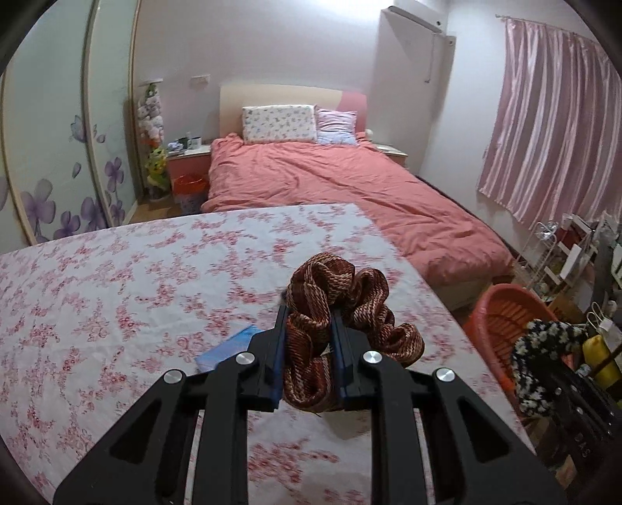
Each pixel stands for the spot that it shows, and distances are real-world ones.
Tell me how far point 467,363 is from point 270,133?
2.097 m

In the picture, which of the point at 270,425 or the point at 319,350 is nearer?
the point at 319,350

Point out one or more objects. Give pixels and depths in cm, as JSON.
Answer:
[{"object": "brown scrunchie", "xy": [342, 303], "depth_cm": 12.2}, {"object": "floral tablecloth", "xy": [117, 295], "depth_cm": 24.8}]

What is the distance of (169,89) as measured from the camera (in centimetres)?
154.1

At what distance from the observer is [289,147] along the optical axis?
182.9 cm

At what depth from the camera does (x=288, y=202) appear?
1.026 metres

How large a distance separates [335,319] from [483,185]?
9.358ft

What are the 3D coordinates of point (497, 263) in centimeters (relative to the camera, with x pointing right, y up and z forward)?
(94.1, -4.7, 93.0)

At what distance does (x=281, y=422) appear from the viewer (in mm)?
174

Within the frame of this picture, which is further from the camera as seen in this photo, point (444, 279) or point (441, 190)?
point (441, 190)

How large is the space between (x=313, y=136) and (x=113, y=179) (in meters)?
1.788

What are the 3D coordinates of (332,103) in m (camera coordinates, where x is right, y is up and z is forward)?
(0.235, 1.512, 2.059)

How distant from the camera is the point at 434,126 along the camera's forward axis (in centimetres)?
257.4

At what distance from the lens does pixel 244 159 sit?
1526mm

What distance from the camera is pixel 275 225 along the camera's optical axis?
0.420m

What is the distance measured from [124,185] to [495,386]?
243.7 centimetres

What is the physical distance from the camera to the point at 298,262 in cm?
34.7

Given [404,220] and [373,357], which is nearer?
[373,357]
